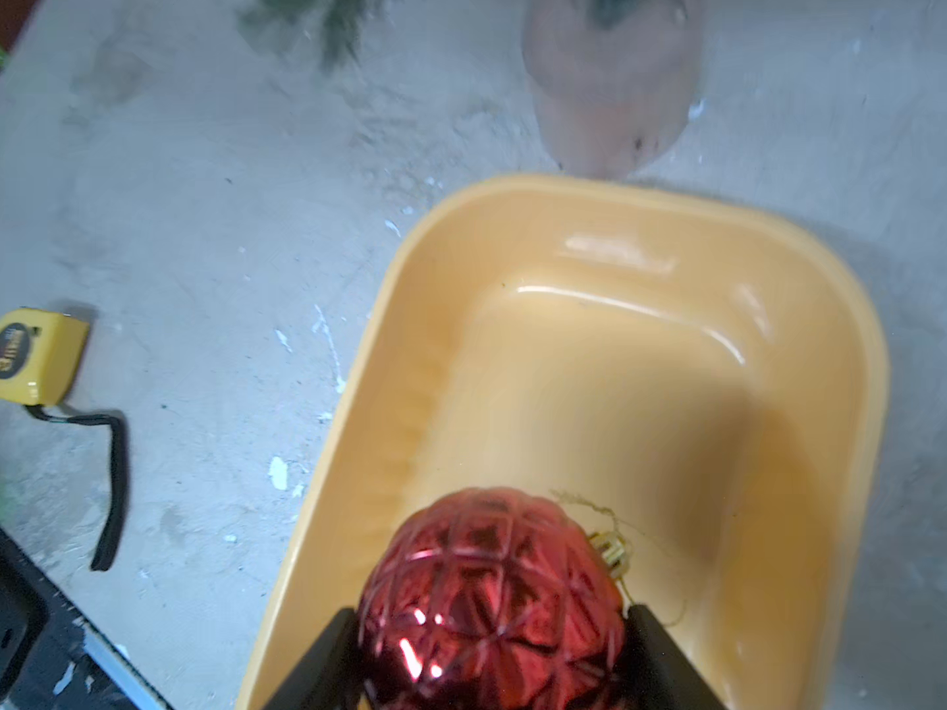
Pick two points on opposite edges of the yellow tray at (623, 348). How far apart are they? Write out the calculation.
Physical span ≈ 16.8 cm
Edge pixels: (328, 438), (857, 545)
Span in pixels = sqrt((857 - 328)^2 + (545 - 438)^2) = 540 px
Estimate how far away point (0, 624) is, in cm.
26.3
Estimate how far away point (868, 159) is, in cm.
19.7
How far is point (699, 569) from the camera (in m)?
0.180
